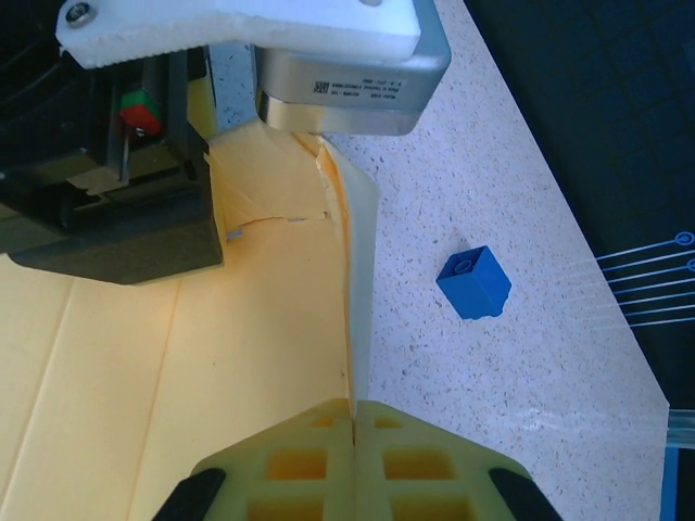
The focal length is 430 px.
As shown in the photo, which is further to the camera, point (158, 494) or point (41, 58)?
point (158, 494)

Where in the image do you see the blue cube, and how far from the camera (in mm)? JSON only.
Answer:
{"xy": [472, 282], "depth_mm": 287}

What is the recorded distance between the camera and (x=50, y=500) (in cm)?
13.6

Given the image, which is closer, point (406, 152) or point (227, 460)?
point (227, 460)

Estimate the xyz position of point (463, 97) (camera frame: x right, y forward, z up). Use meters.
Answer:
(0.106, 0.392, 0.155)

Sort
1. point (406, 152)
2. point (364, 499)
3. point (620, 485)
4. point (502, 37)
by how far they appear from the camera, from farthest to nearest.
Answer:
point (502, 37), point (620, 485), point (406, 152), point (364, 499)

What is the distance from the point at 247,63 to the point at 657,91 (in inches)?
15.96

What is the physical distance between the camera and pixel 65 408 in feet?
0.46

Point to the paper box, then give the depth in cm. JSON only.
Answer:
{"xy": [272, 326], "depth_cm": 13.3}

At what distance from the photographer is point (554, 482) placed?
1.137ft

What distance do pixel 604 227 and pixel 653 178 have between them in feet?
0.25

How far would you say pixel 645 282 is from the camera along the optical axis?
20.54 inches

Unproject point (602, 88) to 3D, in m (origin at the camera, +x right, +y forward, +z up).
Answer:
(0.263, 0.437, 0.184)

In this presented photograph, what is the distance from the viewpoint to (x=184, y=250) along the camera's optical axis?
0.403 feet

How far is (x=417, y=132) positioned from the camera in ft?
1.09

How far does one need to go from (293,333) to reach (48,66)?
8.5cm

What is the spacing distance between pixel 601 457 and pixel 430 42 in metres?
0.46

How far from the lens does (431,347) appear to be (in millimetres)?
287

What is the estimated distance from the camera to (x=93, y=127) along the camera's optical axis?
0.255 ft
